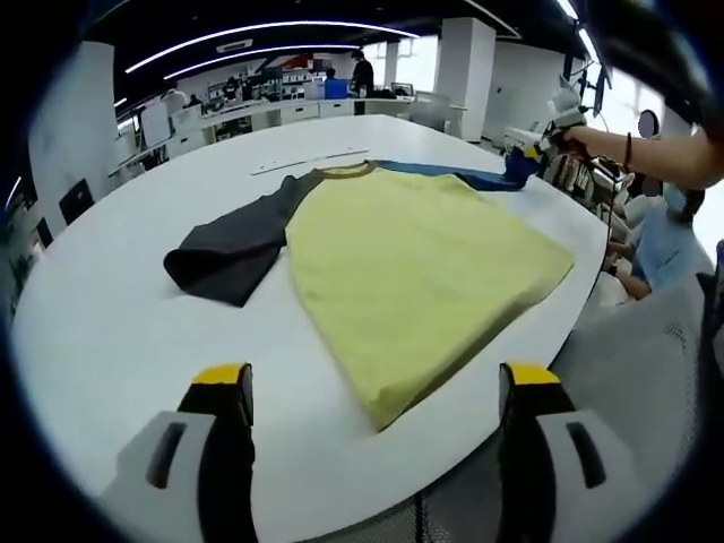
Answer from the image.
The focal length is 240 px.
Depth estimate for pixel (x=395, y=446), please. Measure in centimetres. Leave out the unit.
13.0

I need the depth offset of pixel (x=248, y=83) relative to the thin pale strip at (x=308, y=161), please. Measure in centimetres. Leave out the unit.
322.4

Estimate the distance that separates pixel (x=466, y=347) and the thin pale strip at (x=308, y=161). Measure in centimetres. Leave out the unit.
50.1

Tell me the distance from the viewpoint to pixel (x=432, y=394). Measure in centimetres. Leave out the unit.
16.0

which one closer to camera, pixel (x=285, y=242) or pixel (x=466, y=347)?
pixel (x=466, y=347)

Can you estimate how far pixel (x=270, y=343) is from pixel (x=404, y=317) in centimetres? Leave out the unit.
11.9

what depth is pixel (x=404, y=317) at
Measure in centimetres. Leave out the unit.
20.4

